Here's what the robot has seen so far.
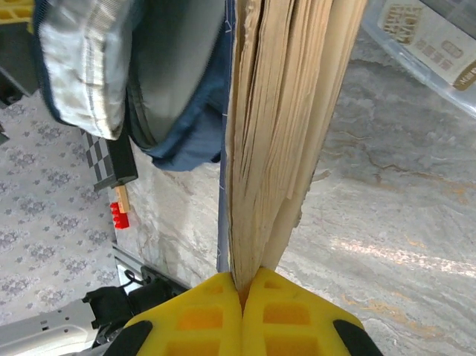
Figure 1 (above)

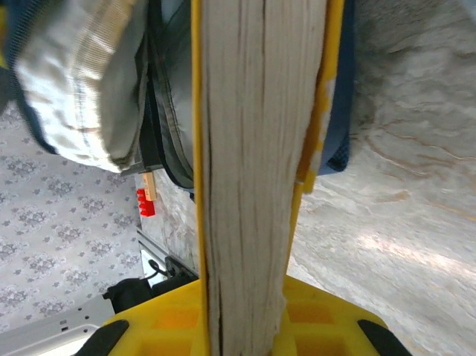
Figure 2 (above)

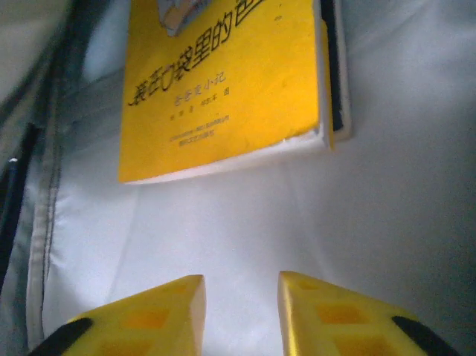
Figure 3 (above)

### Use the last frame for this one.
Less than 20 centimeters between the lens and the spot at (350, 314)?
yes

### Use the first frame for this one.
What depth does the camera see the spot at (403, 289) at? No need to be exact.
22 centimeters

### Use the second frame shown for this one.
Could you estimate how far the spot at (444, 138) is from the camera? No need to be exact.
18 centimeters

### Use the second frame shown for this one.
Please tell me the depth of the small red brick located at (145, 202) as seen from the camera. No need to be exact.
64 centimeters

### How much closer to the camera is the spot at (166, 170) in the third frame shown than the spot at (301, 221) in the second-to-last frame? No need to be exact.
14 centimeters

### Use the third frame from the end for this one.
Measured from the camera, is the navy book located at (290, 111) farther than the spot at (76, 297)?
no

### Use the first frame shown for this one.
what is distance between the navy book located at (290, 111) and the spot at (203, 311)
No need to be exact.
5 centimeters

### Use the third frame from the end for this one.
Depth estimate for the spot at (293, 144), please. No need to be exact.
7 centimeters

